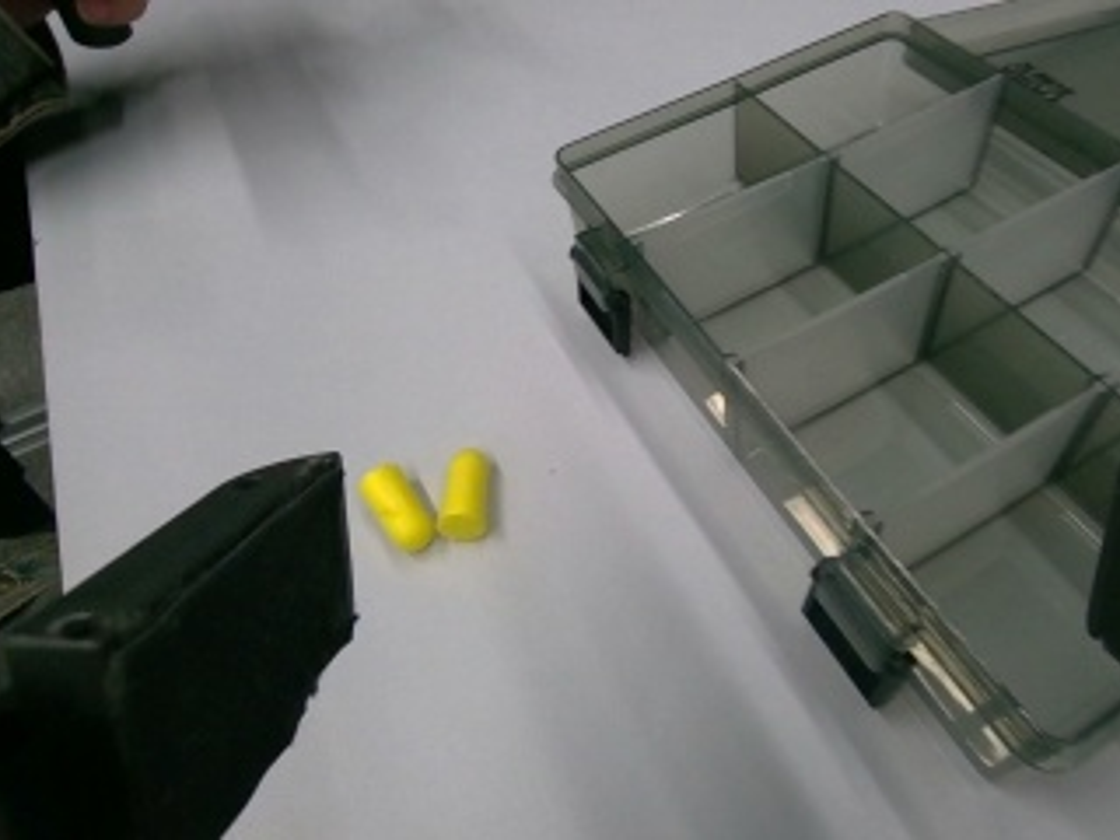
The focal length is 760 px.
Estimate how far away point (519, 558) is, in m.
0.20
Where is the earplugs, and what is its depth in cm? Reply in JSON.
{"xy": [404, 512], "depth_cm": 19.9}
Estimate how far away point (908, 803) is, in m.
0.15
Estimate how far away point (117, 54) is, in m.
0.38
